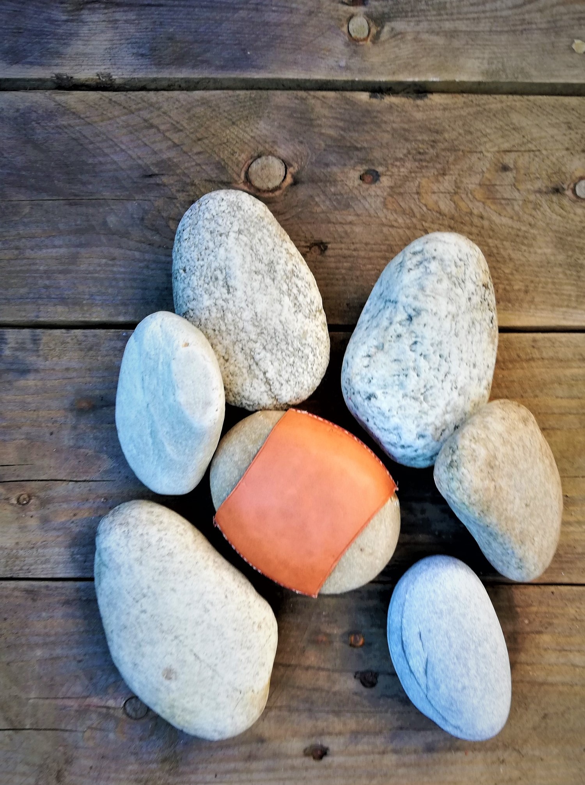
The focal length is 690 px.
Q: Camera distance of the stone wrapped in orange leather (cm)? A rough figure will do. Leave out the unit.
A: 36
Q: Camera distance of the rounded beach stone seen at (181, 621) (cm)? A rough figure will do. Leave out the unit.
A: 38
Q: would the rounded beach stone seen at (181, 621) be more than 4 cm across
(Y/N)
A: Y
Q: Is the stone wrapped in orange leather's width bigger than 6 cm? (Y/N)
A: Y
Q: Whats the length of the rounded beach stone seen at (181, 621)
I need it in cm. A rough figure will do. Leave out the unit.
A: 14
